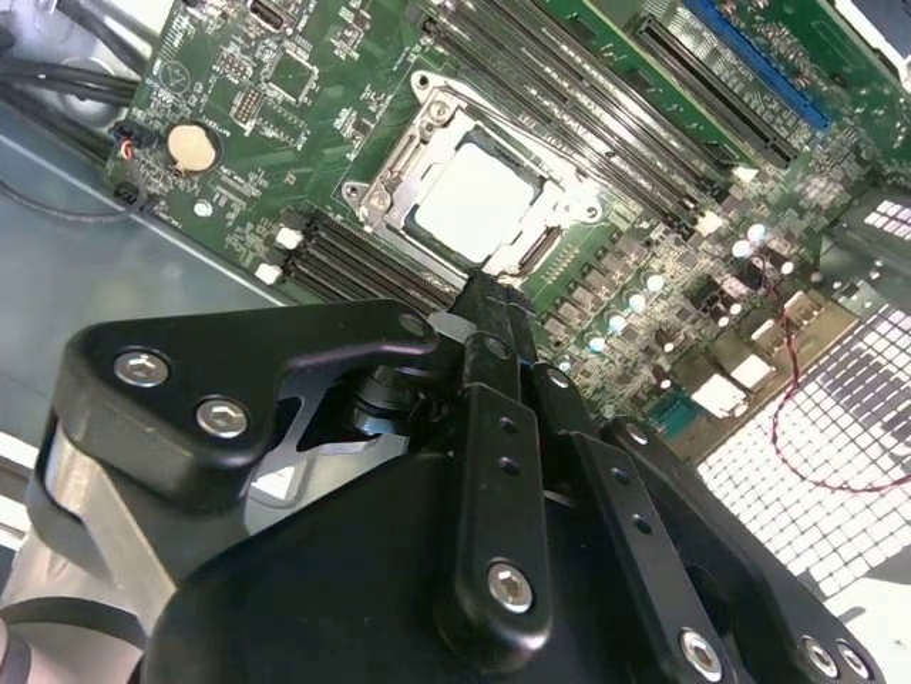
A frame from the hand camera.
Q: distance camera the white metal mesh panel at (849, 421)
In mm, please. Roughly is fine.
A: The white metal mesh panel at (849, 421) sits about 226 mm away.
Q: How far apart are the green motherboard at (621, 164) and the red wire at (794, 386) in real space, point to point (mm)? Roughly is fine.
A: Close to 128 mm.
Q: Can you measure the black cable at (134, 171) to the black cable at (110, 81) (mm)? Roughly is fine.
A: Looks like 39 mm.
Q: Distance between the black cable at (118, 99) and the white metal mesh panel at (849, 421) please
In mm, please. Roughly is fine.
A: I get 337 mm.
